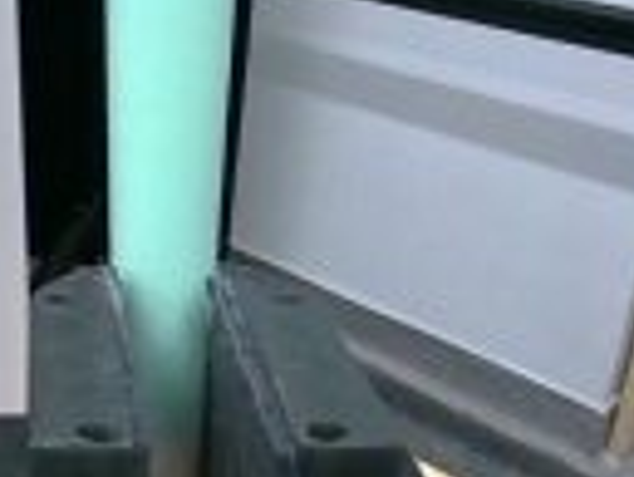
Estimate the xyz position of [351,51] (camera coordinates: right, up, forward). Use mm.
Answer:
(45, 295, 1765)

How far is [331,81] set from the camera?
5.928ft

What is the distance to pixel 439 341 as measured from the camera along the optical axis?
1831mm

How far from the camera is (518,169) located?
5.419ft

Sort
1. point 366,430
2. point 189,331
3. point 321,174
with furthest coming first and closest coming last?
1. point 321,174
2. point 189,331
3. point 366,430

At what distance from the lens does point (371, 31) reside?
1.727 meters

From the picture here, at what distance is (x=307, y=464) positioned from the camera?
0.076 meters

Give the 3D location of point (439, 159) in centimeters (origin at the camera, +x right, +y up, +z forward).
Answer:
(17.7, 11.8, 172.7)

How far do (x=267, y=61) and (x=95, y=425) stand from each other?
183.2 centimetres

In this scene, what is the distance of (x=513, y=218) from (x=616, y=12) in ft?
1.829

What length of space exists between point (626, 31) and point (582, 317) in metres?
0.604

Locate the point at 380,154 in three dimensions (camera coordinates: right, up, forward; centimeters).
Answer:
(9.3, 13.3, 179.5)

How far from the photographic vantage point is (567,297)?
65.57 inches

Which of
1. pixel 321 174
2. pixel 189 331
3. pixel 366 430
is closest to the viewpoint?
pixel 366 430

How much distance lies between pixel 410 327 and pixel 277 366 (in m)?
1.788

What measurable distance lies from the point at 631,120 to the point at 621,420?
0.448 metres

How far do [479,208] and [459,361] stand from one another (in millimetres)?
264

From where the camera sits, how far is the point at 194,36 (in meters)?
0.091

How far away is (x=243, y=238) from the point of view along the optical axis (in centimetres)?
205.6

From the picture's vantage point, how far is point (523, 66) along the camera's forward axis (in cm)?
159.1

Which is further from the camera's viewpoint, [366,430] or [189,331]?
[189,331]
